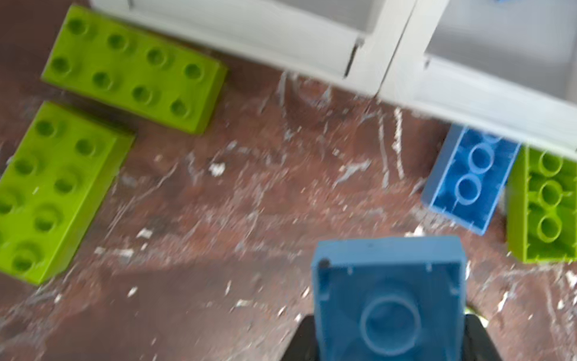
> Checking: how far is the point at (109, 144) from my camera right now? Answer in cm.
It's 19.5 cm away.
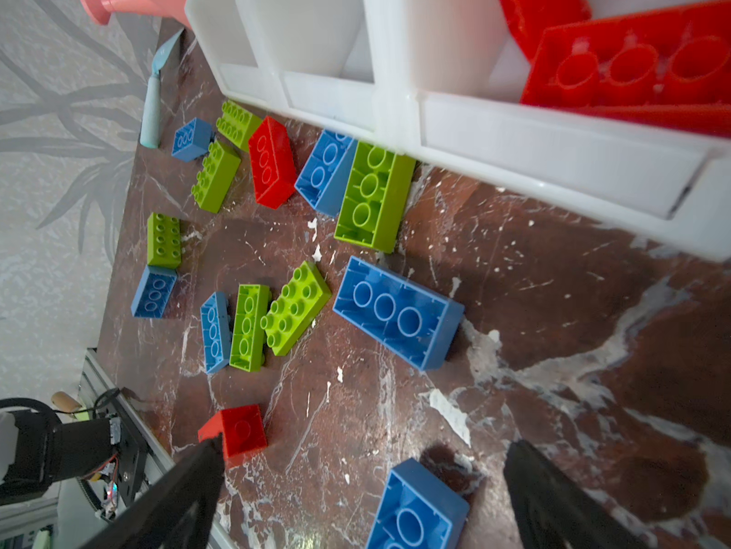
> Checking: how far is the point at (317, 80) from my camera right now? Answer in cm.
It's 18.2 cm away.
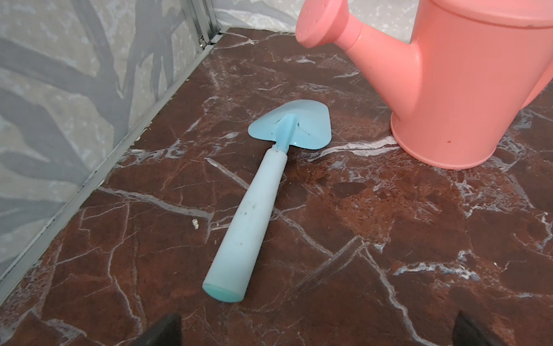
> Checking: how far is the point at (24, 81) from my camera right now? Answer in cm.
It's 27.2 cm away.
